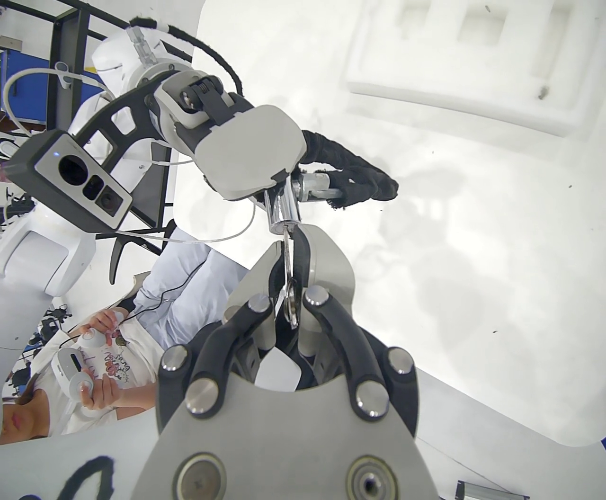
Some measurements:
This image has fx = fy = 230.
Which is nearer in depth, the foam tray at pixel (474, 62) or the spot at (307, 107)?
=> The foam tray at pixel (474, 62).
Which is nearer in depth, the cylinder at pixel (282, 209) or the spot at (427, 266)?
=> The cylinder at pixel (282, 209).
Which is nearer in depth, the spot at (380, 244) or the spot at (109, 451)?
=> The spot at (109, 451).
